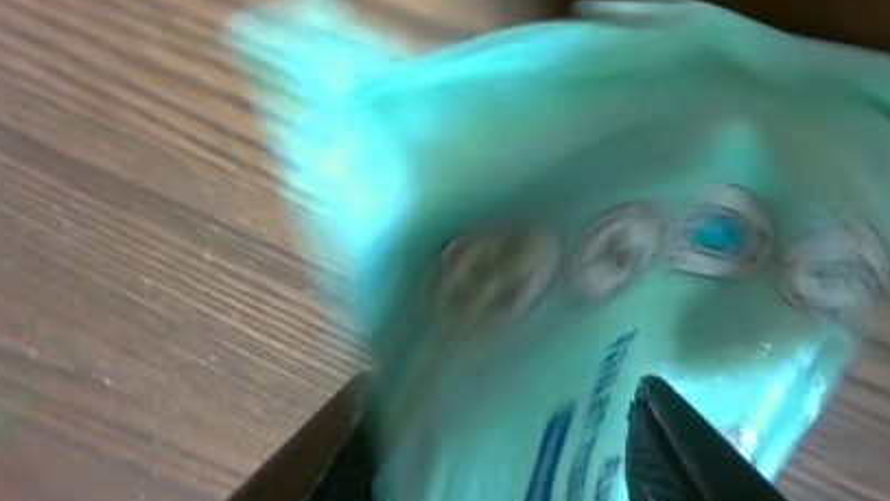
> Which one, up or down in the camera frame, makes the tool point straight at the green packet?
Should be up.
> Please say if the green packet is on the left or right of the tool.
I'd say right.
